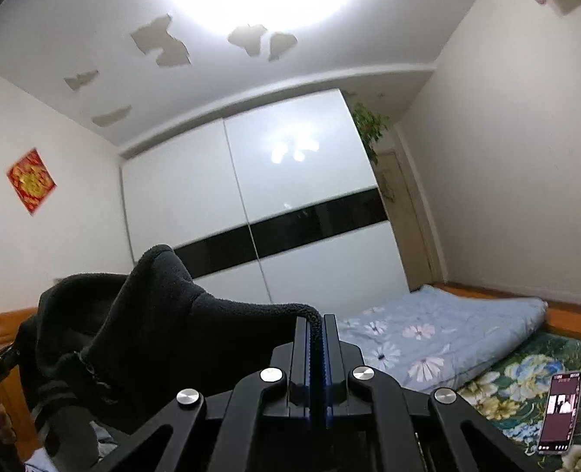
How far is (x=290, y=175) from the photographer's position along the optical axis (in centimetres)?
200.3

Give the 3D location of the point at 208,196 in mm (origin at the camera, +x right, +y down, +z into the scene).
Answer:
(-650, -318, 2024)

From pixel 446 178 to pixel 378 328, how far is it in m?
2.174

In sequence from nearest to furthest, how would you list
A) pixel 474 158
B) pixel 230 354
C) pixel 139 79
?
1. pixel 230 354
2. pixel 139 79
3. pixel 474 158

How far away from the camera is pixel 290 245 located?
1964mm

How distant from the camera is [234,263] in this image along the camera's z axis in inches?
77.71

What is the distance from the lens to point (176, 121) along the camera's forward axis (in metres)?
2.059

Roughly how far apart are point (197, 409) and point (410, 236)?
369.0cm

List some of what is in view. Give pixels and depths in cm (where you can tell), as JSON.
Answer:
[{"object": "light blue flowered duvet", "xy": [434, 328], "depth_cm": 94.1}, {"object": "phone", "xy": [560, 410]}]

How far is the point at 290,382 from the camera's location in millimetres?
73

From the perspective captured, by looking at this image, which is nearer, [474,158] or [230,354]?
[230,354]

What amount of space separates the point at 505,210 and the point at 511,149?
1.823 feet

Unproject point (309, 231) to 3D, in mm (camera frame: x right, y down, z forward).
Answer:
(139, -35, 1965)

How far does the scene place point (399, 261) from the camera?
1.910 metres

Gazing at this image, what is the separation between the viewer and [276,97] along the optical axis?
6.961 feet

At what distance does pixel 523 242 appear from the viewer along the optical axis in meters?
1.569

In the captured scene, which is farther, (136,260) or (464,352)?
(136,260)

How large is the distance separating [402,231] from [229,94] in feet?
8.859
